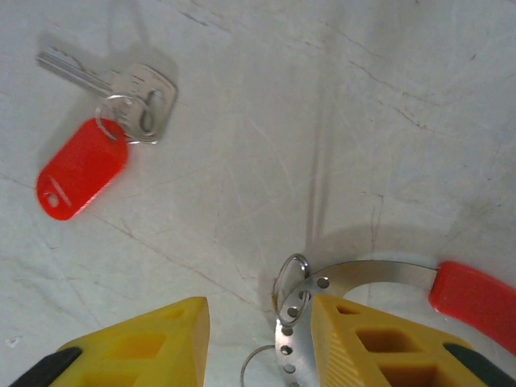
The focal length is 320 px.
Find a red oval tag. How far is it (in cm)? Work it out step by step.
Pixel: (81, 168)
Edge pixels: (61, 148), (102, 189)
Span in pixels = √((102 − 61)² + (189 − 148)²) = 58 px
True span ≈ 2.2 cm
Depth = focal length × true span / span in pixels = 320 × 2.2 / 58 = 12.1 cm
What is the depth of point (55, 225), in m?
0.13
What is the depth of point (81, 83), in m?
0.11
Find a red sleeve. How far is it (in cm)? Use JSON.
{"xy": [475, 301], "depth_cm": 9.8}
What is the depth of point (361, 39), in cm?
9.1
